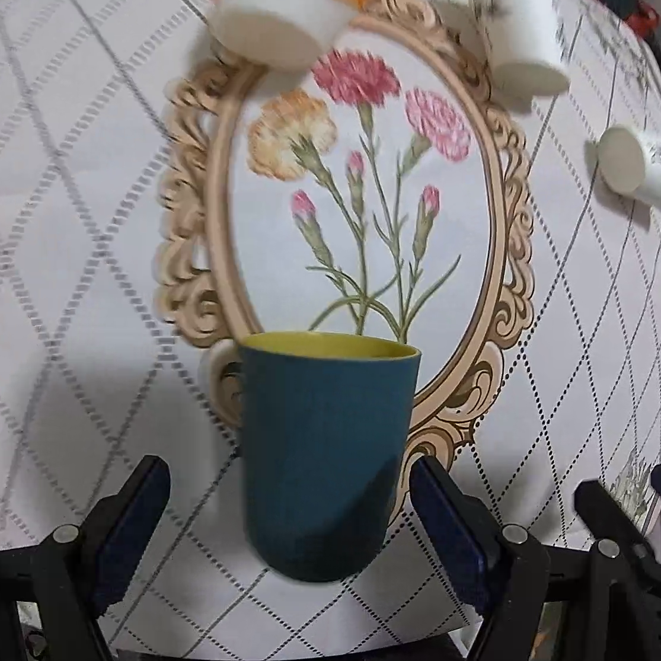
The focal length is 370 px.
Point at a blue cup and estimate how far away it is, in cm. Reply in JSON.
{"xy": [325, 455], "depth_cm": 12.0}
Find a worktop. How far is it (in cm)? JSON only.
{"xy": [48, 289], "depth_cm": 17.0}
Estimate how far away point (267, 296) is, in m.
0.18
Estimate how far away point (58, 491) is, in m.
0.19
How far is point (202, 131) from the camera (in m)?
0.16
